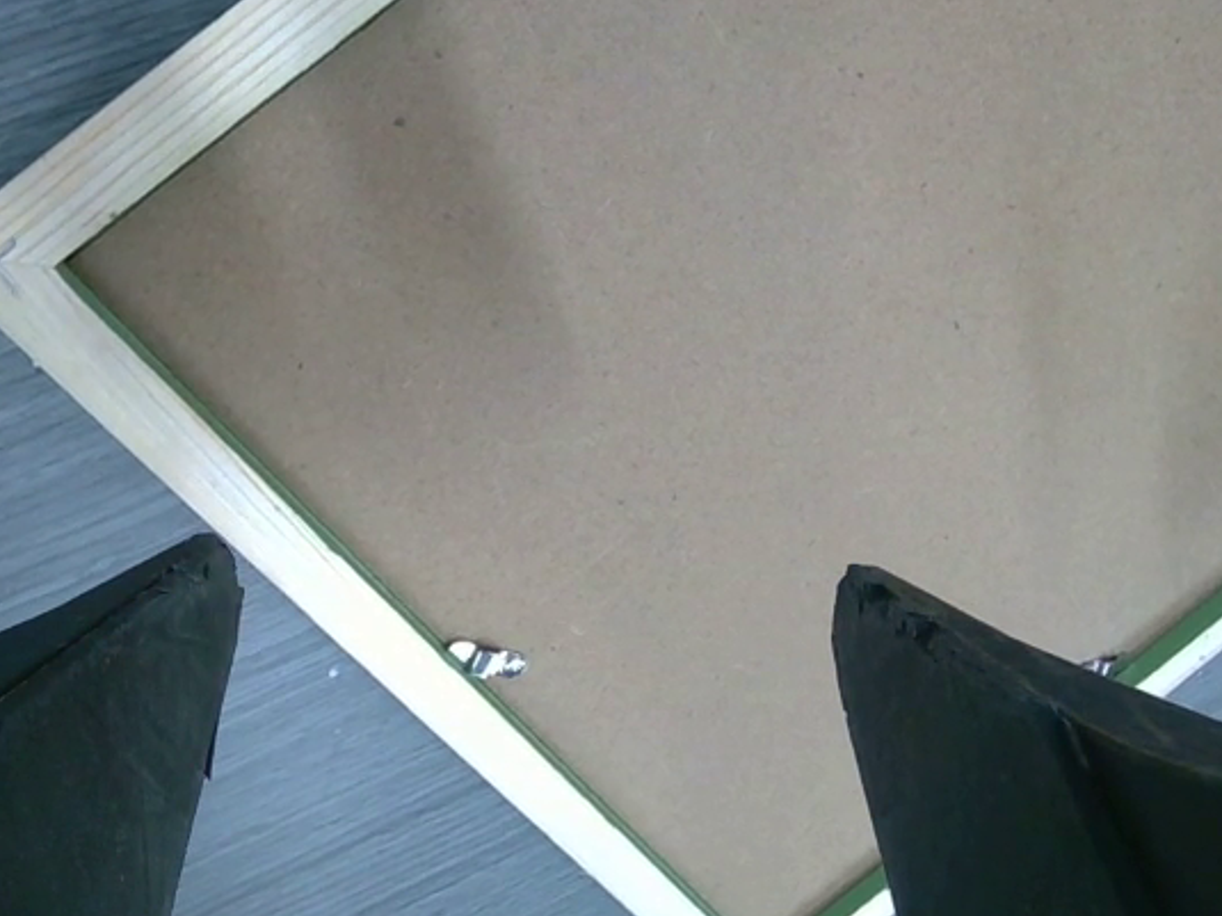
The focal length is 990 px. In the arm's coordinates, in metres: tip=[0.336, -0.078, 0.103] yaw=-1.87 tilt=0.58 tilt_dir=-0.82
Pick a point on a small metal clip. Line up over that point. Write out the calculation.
Small metal clip: pixel (489, 663)
Where the gripper would land: (423, 398)
Offset right in the picture ≈ 0.014 m
Offset up in the picture ≈ -0.073 m
Picture right, in the arm's axes = (cos(yaw), sin(yaw)) = (cos(-1.87), sin(-1.87)) = (-0.295, -0.956)
Picture up, in the arm's axes = (-sin(yaw), cos(yaw)) = (0.956, -0.295)
Move = offset right × picture right + offset up × picture up = 0.014 × (-0.295, -0.956) + (-0.073) × (0.956, -0.295) = (-0.074, 0.008) m
Target = tip + move = (0.336, -0.078) + (-0.074, 0.008) = (0.262, -0.070) m
Length of the move = √((-0.074)² + 0.008²) = 0.074 m
Lined up before the move (within 0.02 m)? 0.074 ≥ 0.02, so no
